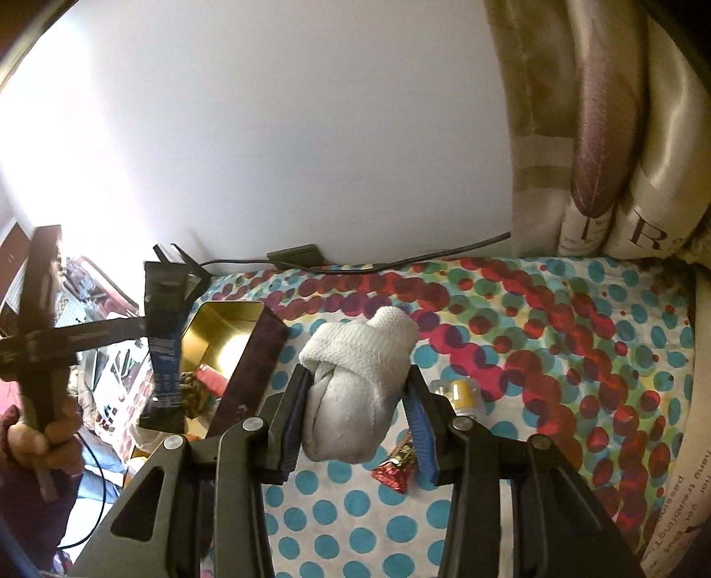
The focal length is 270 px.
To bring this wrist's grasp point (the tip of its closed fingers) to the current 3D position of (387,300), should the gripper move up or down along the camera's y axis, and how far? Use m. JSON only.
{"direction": "up", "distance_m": 0.038}

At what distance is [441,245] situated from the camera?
0.998ft

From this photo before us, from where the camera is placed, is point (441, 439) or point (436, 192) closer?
point (441, 439)

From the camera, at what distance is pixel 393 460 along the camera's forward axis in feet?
0.578

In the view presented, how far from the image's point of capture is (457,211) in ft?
0.864

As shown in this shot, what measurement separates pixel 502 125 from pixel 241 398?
1.195ft

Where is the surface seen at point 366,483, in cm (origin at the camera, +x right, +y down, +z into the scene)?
(1.0, 14.9, 19.0)

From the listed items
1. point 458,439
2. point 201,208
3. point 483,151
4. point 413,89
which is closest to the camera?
point 458,439

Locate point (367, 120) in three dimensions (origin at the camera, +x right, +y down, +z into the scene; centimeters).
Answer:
(1.2, -17.0, 21.5)

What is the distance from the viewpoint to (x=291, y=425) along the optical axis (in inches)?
3.15

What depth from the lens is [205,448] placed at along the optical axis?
69 mm

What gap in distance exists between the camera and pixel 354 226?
1.084 ft

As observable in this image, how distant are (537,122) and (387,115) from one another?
13.4cm

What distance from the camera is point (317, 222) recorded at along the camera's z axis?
1.132ft

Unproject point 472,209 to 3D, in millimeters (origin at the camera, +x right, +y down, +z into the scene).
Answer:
(122, -96, 254)

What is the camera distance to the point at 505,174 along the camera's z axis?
20.9 centimetres

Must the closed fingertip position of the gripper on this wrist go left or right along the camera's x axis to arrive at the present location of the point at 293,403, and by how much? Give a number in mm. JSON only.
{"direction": "left", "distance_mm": 23}

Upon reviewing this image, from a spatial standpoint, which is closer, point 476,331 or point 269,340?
point 476,331

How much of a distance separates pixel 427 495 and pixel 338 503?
0.248 feet

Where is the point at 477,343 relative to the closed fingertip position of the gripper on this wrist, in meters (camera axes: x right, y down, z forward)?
(0.110, 0.001, 0.098)

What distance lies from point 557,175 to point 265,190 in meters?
0.334

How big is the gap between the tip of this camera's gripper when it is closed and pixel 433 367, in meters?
0.126

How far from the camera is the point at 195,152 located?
28.7 cm

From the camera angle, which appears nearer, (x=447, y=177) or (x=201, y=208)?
(x=447, y=177)

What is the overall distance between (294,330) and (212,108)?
297 millimetres

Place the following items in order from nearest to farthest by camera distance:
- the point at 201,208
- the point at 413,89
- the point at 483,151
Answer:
the point at 413,89 < the point at 483,151 < the point at 201,208

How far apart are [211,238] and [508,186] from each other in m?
0.469
